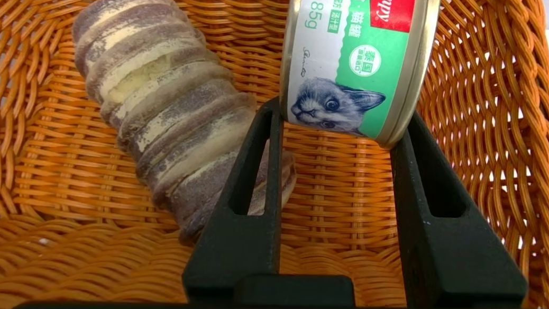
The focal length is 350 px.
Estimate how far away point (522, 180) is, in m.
0.138
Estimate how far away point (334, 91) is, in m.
0.106
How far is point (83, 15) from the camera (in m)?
0.182
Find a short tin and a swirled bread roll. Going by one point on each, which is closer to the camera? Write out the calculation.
Short tin: pixel (359, 35), depth ≈ 9.9 cm
Swirled bread roll: pixel (168, 106), depth ≈ 16.7 cm
Compare the depths: 9.9 < 16.7
Answer: short tin
